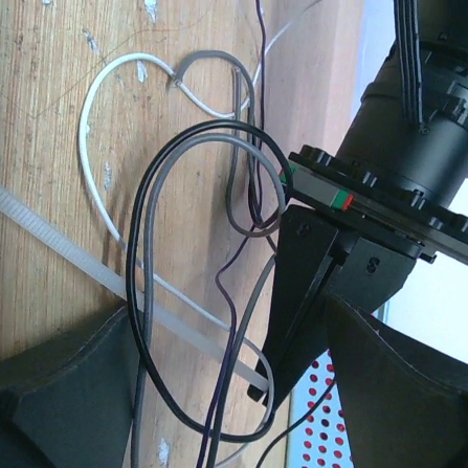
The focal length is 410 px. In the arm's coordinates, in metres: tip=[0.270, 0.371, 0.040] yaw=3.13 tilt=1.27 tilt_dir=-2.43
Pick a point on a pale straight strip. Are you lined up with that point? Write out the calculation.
Pale straight strip: pixel (1, 196)
Going straight down, the gripper lands at: (154, 293)
Gap right in the image ≈ -0.061 m
Gap up in the image ≈ 0.041 m
Image right, in the arm's axes = (cos(yaw), sin(yaw)) = (cos(3.13), sin(3.13)) = (-1.000, 0.012)
Image up, in the arm's axes = (-sin(yaw), cos(yaw)) = (-0.012, -1.000)
Move = gap right · image right + gap up · image up = -0.061 · (-1.000, 0.012) + 0.041 · (-0.012, -1.000) = (0.061, -0.042) m
New position = tip + move = (0.270, 0.371) + (0.061, -0.042) = (0.331, 0.329) m
Length of the move = √(0.061² + (-0.042)²) = 0.074 m
Lined up (within 0.02 m)? 0.074 ≥ 0.02, so no
